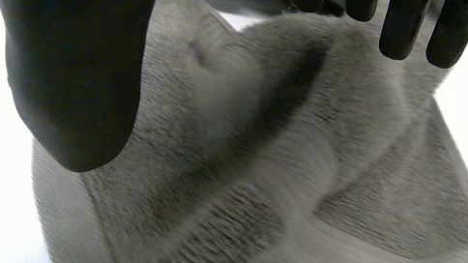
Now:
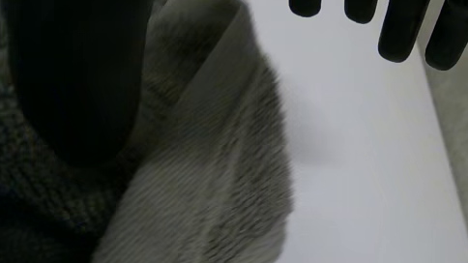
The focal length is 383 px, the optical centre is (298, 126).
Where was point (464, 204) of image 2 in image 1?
out of view
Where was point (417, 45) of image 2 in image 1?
out of view
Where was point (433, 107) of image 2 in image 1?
out of view
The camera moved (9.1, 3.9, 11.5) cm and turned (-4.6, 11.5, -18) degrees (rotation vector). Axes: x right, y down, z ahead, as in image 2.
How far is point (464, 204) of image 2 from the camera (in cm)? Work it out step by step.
Same point in image 1: out of view, so can't triangulate
Depth by eye ≈ 52.5 cm
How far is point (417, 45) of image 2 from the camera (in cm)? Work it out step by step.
Same point in image 1: out of view, so can't triangulate
Depth by eye ≈ 59.4 cm
